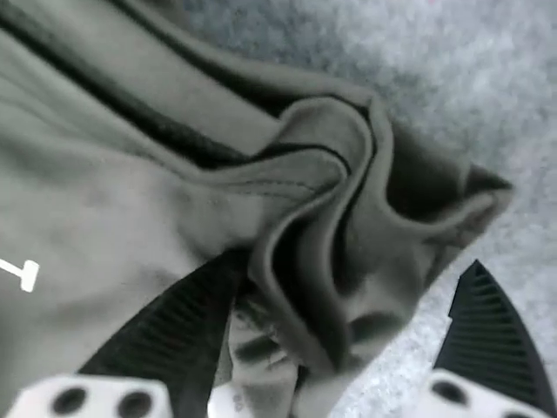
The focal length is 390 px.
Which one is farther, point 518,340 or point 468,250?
point 468,250

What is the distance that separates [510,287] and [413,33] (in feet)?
0.294

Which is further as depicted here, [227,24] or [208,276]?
[208,276]

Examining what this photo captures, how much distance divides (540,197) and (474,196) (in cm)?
2.4

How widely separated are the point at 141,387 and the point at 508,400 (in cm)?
6.6

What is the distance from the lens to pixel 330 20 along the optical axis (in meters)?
0.086

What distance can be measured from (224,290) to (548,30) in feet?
0.328

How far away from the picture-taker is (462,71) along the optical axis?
0.302 ft

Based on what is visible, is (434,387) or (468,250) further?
(468,250)

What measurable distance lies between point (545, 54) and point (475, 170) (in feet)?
0.098

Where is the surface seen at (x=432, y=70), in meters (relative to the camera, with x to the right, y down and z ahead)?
(0.037, -0.031, 0.092)

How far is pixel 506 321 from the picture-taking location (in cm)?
9.0

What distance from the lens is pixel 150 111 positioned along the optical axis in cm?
10.1

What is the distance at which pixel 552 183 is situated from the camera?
0.353 feet

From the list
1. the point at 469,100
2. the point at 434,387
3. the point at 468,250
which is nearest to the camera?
the point at 434,387

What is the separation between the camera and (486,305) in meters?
0.096

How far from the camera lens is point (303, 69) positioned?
0.091 meters

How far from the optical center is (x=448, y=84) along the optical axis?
9.4 cm

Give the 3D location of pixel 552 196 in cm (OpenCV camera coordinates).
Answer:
(7.7, -0.2, 11.0)

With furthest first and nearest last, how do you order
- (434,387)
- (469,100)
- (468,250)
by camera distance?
(468,250)
(469,100)
(434,387)

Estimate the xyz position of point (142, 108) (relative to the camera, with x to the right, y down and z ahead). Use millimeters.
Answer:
(-34, -24, 101)

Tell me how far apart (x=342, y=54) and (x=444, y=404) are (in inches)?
2.89

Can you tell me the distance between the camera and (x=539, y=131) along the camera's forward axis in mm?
100
